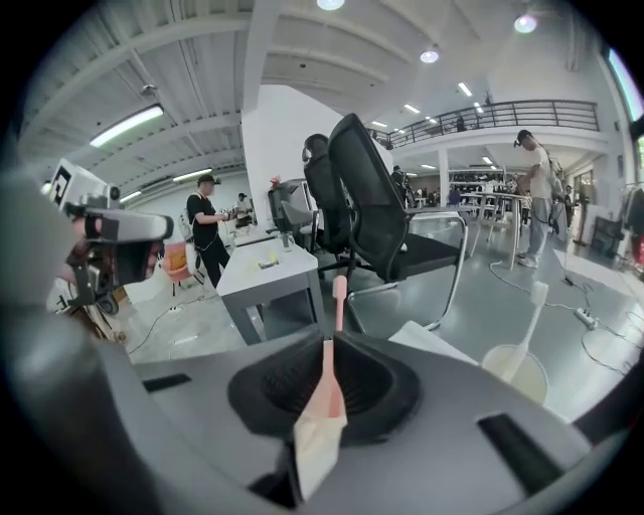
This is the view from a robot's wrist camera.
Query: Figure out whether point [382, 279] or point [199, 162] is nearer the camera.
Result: Point [382, 279].
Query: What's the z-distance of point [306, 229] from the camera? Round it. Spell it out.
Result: Six feet.
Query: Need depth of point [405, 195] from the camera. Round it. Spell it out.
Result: Eleven feet.
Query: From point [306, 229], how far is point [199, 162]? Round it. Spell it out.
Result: Thirteen feet.
